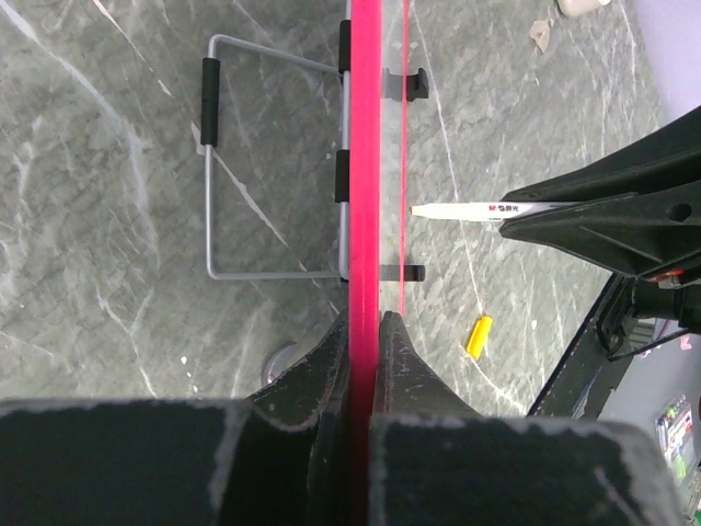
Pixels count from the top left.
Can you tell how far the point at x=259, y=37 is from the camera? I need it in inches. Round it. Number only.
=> 13
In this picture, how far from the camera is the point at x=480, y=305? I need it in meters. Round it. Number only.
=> 0.46
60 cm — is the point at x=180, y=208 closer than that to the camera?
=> Yes
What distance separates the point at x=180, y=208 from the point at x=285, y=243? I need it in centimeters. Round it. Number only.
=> 7
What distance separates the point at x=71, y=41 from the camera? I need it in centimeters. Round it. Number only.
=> 27
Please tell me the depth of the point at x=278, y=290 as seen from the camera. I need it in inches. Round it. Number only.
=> 13
